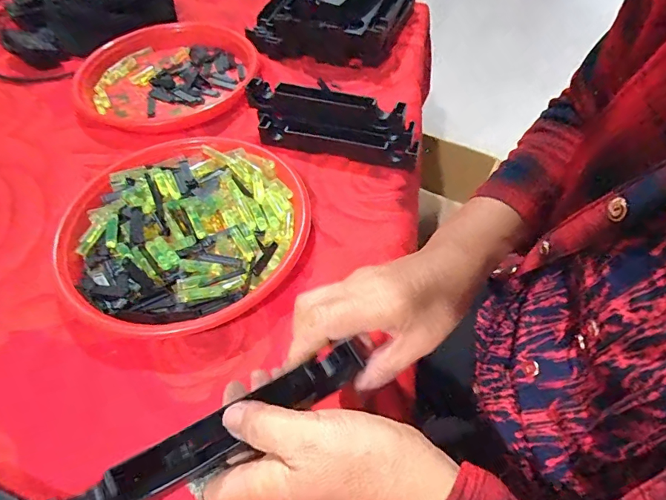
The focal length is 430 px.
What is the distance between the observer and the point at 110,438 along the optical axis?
34.4 centimetres

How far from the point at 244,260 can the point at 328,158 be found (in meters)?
0.18

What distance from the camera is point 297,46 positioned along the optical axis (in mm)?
681

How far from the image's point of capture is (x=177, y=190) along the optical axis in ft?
1.54

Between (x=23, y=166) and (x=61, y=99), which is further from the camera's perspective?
(x=61, y=99)

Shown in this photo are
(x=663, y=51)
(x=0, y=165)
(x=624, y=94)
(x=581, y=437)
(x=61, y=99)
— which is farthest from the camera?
(x=61, y=99)

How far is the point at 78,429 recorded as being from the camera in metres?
0.35

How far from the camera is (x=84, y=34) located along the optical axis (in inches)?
29.75

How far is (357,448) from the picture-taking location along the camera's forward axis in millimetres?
215

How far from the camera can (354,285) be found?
0.952ft

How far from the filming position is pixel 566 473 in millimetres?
282

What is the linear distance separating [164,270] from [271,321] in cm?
11.8

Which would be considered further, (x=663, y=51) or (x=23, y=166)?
(x=23, y=166)

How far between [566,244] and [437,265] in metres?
0.08

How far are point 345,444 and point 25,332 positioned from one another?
338 mm

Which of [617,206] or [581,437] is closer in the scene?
[617,206]

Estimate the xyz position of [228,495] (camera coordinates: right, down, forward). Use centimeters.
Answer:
(-5.8, 13.4, 23.6)

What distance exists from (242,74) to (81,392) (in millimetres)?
484

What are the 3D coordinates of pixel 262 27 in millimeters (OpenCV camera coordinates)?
(-109, -341, 662)

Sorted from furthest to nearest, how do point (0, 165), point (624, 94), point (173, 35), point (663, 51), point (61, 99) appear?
point (173, 35) > point (61, 99) > point (0, 165) > point (624, 94) > point (663, 51)

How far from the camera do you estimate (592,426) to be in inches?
9.98

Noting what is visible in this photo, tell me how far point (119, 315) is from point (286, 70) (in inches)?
17.95

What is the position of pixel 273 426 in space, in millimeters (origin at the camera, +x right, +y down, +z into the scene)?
(-32, 93, 228)
